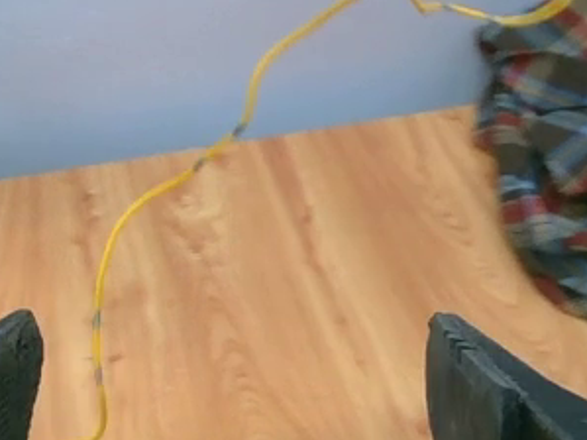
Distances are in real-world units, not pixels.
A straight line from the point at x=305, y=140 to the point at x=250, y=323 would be 22 cm long.
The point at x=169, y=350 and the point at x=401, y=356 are 16 cm apart.
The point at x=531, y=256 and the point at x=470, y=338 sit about 53 cm from each other.
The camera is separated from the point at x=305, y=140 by 77 cm.
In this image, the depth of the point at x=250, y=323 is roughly 61 cm.
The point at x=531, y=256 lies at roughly 64 cm from the camera.
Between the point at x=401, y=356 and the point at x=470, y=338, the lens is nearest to the point at x=470, y=338.
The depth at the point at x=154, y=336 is 59 cm.
